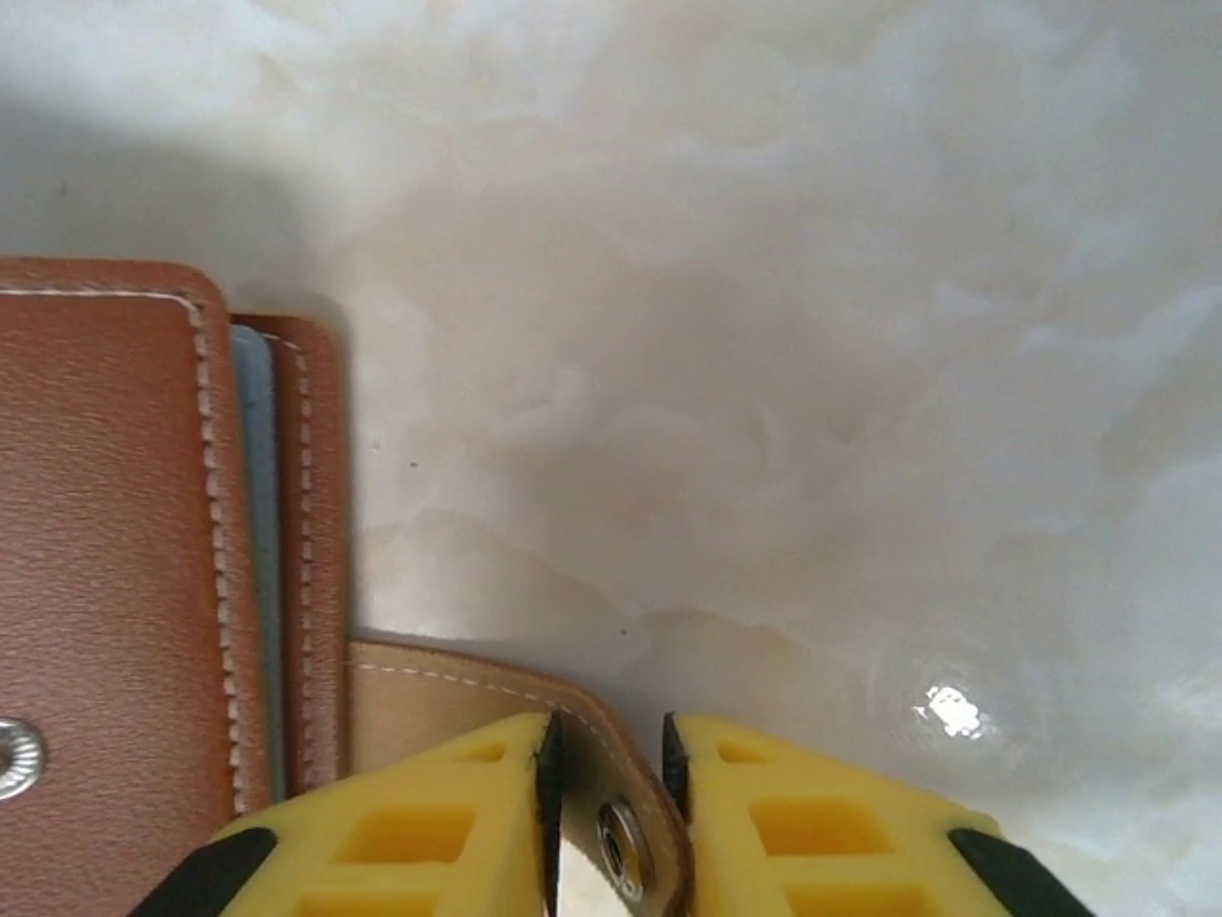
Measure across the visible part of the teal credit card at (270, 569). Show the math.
Actual size ~ 4.8 cm
Opposite edges: (250, 330), (284, 718)
Size in the image = sqrt((284 - 250)**2 + (718 - 330)**2) = 389 px
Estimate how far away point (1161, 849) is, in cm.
9.3
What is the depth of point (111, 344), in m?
0.075
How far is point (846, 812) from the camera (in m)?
0.068
